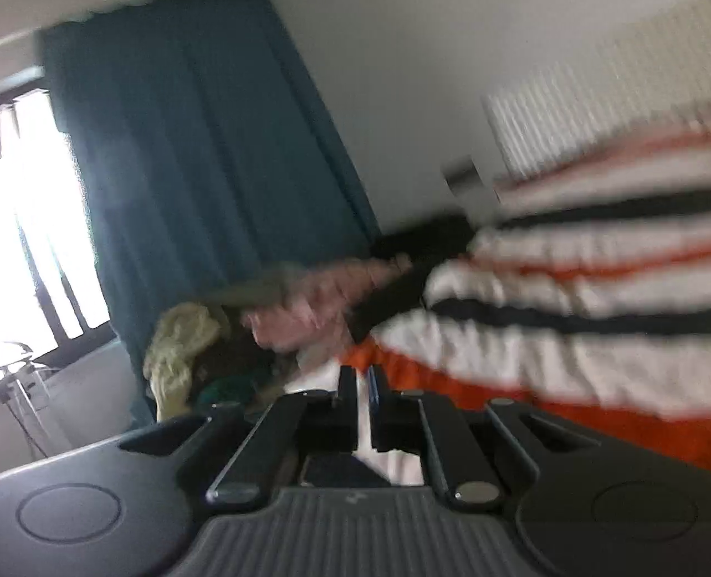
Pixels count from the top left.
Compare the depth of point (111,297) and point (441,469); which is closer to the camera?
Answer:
Point (441,469)
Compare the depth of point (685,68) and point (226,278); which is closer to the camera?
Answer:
Point (685,68)
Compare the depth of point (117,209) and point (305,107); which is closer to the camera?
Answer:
Point (117,209)
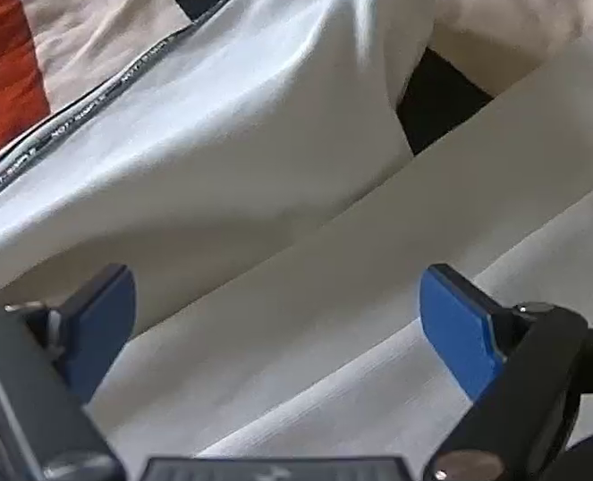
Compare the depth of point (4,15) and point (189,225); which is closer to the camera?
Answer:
Point (189,225)
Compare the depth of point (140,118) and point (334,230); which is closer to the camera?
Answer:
Point (334,230)
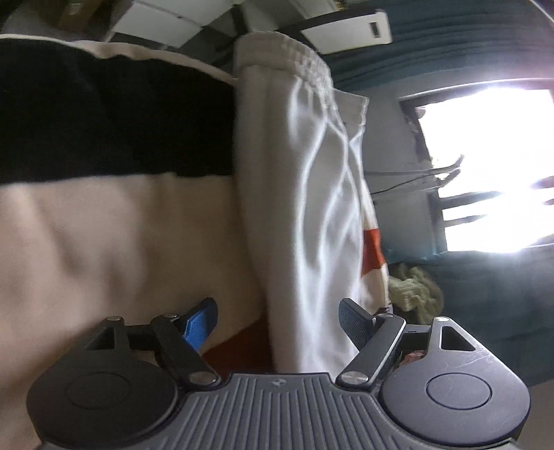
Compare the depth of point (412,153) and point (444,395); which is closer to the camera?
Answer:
Point (444,395)
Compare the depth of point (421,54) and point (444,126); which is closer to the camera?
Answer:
Point (421,54)
